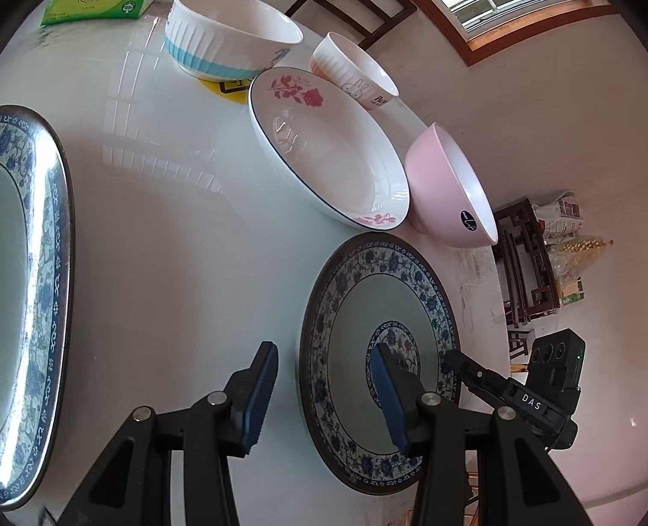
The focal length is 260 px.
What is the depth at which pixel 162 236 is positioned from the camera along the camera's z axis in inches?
4.44

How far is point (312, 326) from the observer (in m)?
0.13

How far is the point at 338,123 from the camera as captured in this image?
0.25 metres

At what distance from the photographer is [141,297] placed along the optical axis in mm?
97

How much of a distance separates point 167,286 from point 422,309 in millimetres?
209

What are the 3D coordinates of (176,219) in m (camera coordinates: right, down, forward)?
(-0.077, -0.024, 0.120)

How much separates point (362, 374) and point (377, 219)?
0.12 metres

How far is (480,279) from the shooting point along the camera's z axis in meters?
0.44

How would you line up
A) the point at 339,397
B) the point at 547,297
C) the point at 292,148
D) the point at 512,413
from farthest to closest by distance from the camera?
the point at 547,297 > the point at 292,148 > the point at 339,397 > the point at 512,413

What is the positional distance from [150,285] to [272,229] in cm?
8.1

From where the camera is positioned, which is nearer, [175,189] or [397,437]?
[397,437]

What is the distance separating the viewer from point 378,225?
196 mm

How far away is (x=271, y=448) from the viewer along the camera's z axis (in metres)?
0.11

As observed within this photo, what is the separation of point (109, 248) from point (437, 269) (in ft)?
1.05

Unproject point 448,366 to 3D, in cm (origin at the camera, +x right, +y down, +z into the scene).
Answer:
(12.2, 10.0, 22.1)

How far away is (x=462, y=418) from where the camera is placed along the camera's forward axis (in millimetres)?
62

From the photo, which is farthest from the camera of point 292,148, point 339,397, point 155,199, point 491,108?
point 491,108

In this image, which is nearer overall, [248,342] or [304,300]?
[248,342]

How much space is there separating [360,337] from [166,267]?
0.417ft

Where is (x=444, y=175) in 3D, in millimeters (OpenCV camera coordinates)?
(106, -79, 206)

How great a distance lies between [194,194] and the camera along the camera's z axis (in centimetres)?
13.1

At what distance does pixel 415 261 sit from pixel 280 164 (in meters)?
0.14

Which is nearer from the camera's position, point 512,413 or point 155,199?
point 512,413
